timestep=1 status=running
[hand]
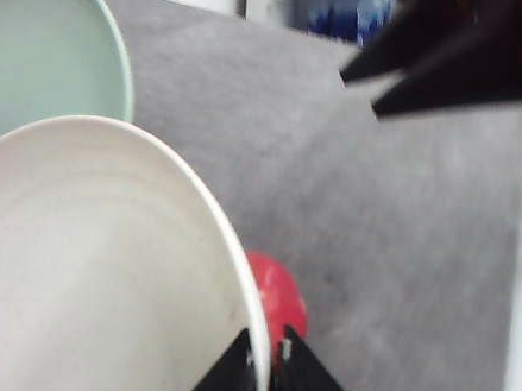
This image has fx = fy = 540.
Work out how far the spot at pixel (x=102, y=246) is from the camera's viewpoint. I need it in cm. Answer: 18.0 cm or so.
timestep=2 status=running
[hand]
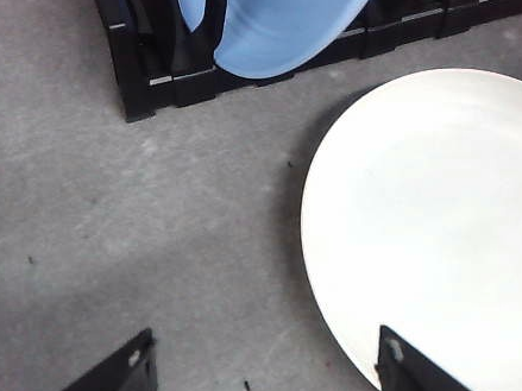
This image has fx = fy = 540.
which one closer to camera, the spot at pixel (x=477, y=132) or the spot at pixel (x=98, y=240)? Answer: The spot at pixel (x=98, y=240) is nearer.
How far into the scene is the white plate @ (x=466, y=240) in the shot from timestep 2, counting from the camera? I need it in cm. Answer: About 30.5 cm from the camera.
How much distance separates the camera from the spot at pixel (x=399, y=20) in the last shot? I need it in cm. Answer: 33.2 cm from the camera.
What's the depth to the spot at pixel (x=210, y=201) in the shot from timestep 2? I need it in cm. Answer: Its depth is about 30.0 cm.
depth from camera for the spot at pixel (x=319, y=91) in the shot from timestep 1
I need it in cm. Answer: It's 68.7 cm away.
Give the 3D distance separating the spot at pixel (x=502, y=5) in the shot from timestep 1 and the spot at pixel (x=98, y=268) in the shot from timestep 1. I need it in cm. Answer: Roughly 20.3 cm in a straight line.
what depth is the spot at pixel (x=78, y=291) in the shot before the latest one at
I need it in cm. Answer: 18.2 cm or so.
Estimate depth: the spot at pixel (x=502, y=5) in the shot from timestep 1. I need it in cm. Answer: The camera is 24.1 cm from the spot at pixel (x=502, y=5) in the shot from timestep 1.
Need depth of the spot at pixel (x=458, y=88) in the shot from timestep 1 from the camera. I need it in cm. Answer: Around 25.5 cm.
